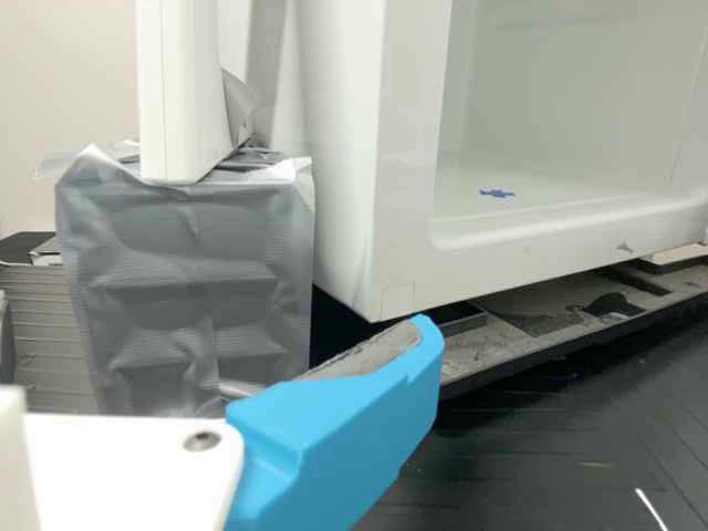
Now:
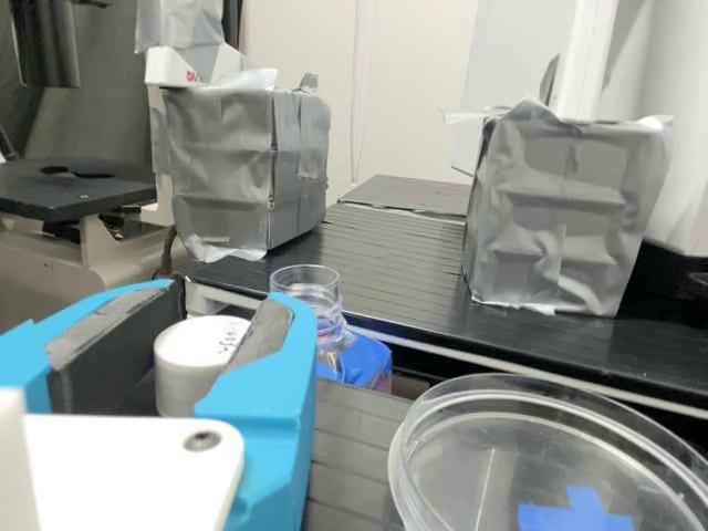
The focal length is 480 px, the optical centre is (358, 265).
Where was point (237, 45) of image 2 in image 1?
out of view
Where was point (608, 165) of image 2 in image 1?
[240, 233]
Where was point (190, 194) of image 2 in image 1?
out of view
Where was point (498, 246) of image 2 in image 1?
[121, 361]
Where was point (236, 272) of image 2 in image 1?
out of view
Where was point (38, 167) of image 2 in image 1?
out of view
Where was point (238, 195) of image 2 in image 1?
out of view
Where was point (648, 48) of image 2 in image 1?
[299, 58]
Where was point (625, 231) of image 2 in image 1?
[288, 311]
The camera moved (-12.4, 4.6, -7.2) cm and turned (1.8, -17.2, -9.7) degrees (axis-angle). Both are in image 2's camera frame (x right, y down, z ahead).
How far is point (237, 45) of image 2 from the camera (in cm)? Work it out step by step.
Match in image 1: out of view, so can't triangulate
Depth by eye ≈ 116.9 cm
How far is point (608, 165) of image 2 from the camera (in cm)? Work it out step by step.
Match in image 1: (240, 233)
Lens distortion: small
With the camera's turn undone = (240, 233) rotated by (-1.8, 17.2, 9.7) degrees = (391, 242)
Shift in x = 391 - 608 = -217 px
Pixels from centre = 391 - 358 = 33 px
Depth = (focal length * move right - pixels from centre * move ahead) / shift = (480 * (-12.4) - 33 * (-7.2)) / (-217) = (-5952 - (-237.6)) / (-217) = -5714.4 / (-217) = 26.3 cm
